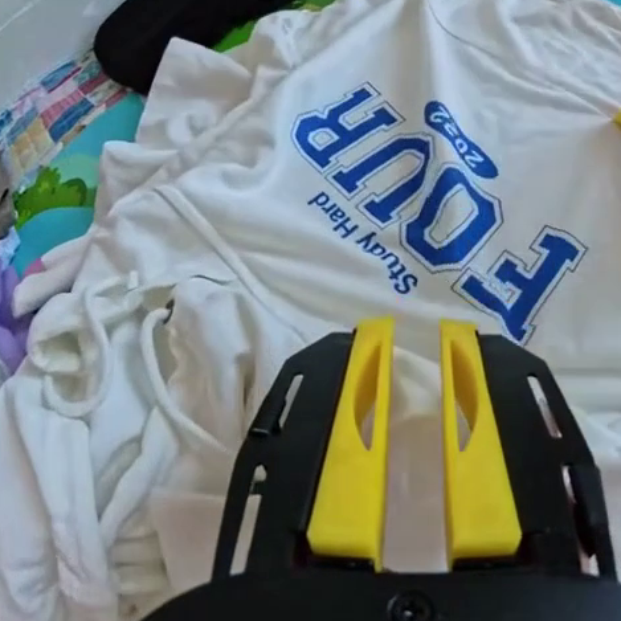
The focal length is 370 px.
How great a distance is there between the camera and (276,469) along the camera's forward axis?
7.7cm

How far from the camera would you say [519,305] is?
0.218 metres

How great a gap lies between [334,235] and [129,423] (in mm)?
185

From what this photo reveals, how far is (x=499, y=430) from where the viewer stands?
0.237 feet

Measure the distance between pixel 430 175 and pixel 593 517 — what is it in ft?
0.864

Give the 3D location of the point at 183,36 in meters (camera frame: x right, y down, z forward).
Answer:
(-0.190, -0.346, 0.412)

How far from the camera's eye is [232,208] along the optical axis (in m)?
0.295

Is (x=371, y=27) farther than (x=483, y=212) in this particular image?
Yes

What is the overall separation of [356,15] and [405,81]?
0.498ft

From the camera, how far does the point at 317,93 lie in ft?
1.078

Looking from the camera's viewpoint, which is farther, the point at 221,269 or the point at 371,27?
the point at 371,27

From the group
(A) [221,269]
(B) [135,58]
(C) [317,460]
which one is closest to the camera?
(C) [317,460]

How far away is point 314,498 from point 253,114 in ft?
1.119

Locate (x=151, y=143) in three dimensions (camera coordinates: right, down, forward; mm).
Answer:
(-167, -162, 349)

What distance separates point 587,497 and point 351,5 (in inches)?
20.66

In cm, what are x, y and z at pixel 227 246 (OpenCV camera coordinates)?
(-6.4, -4.7, 28.4)

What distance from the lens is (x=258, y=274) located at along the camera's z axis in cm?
27.1

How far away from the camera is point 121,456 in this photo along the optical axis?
205mm

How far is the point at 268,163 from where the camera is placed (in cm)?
30.6

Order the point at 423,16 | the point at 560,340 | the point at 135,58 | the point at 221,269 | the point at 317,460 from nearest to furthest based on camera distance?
the point at 317,460
the point at 560,340
the point at 221,269
the point at 423,16
the point at 135,58

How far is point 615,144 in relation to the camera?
0.759ft

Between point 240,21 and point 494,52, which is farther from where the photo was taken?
point 240,21

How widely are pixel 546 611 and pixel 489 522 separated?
0.069 ft
